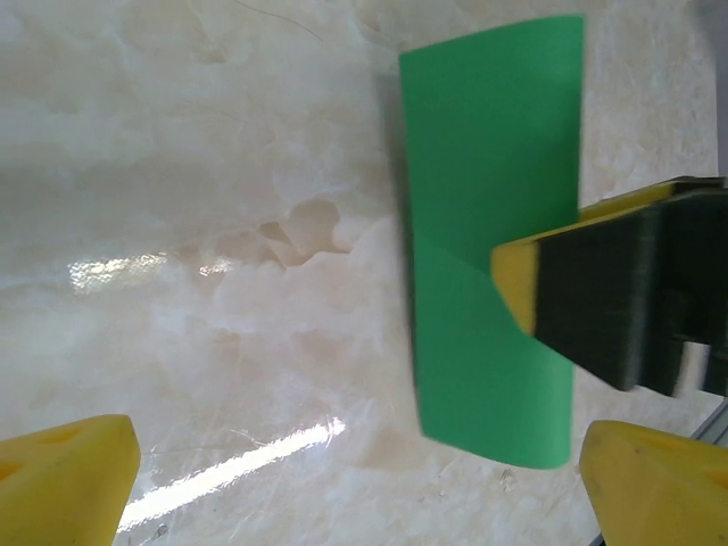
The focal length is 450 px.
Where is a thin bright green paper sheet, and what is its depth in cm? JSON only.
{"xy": [494, 96], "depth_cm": 17.2}
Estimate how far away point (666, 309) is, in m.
0.126
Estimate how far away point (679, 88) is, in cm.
45.7
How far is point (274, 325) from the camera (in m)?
0.187
